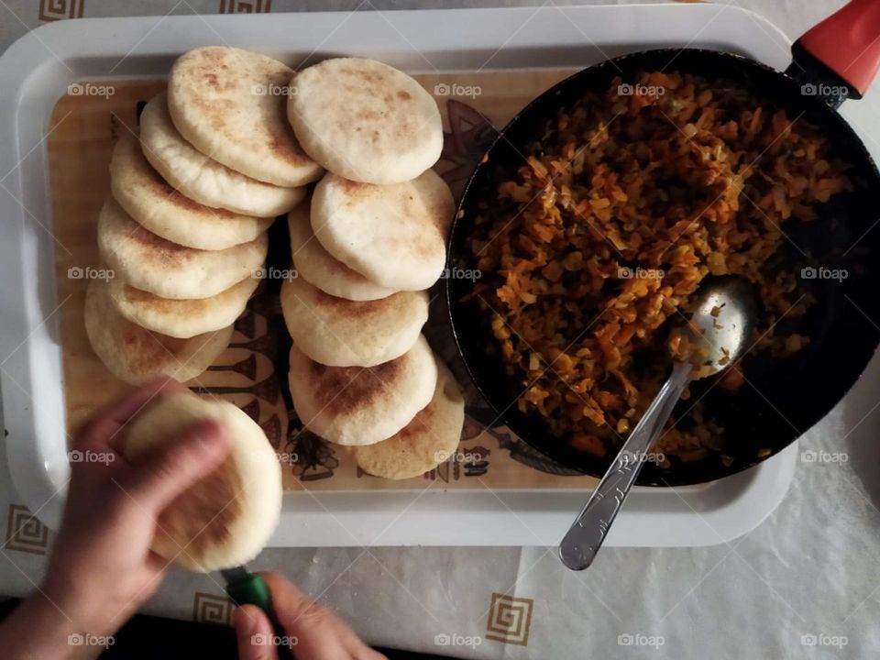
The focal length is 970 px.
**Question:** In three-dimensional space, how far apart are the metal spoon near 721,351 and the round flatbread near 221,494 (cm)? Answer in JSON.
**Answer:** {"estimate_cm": 28.5}

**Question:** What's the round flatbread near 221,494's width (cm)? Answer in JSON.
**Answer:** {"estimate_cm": 9.8}

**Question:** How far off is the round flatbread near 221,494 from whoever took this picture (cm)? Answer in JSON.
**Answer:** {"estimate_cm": 52.2}

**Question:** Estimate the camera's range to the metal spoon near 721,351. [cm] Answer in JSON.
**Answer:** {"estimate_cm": 53.8}

